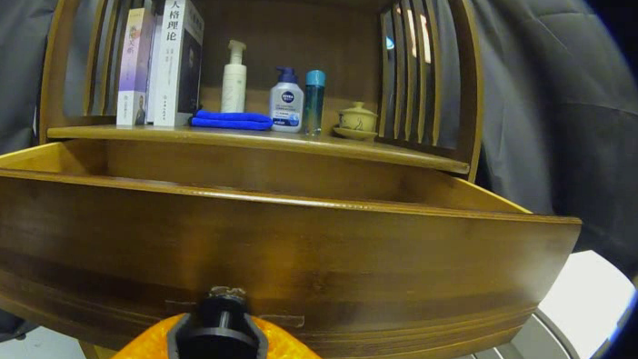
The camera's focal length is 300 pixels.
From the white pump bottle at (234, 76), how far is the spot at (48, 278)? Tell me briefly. Somewhere around 48.7cm.
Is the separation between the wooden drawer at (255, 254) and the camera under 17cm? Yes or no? yes
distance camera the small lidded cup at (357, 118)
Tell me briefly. Roughly 55.8cm.
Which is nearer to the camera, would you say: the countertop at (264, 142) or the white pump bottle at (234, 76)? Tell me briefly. The countertop, it seems.
